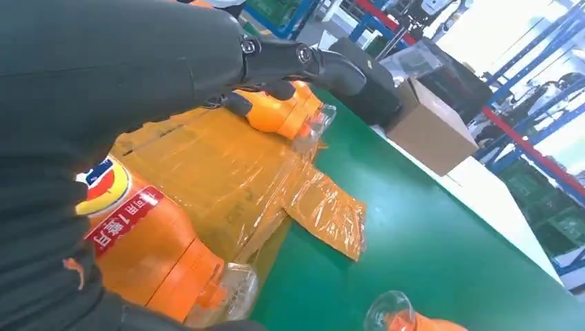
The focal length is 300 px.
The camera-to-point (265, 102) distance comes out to 417 mm.
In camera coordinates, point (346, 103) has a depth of 777 mm.
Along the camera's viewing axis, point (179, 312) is 176 mm out.
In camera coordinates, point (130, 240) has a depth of 174 mm.
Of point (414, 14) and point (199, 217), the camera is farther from point (414, 14).
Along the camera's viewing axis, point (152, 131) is 332 mm out.
